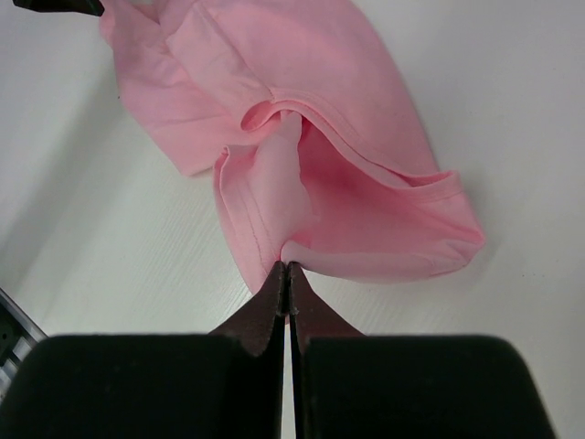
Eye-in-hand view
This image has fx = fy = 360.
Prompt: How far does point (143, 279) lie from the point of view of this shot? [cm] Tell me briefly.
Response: From the lens, point (143, 279) is about 37.5 centimetres away.

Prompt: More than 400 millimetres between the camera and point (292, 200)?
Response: No

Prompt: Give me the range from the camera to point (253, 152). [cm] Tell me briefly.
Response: In camera coordinates, point (253, 152) has a depth of 22.6 centimetres.

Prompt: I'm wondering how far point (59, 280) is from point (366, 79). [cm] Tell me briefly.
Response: Measured point to point, point (366, 79) and point (59, 280) are 39.6 centimetres apart.

